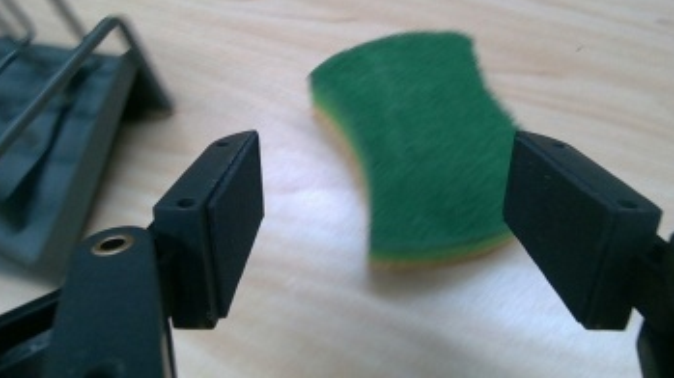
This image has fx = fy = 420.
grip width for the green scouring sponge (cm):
6
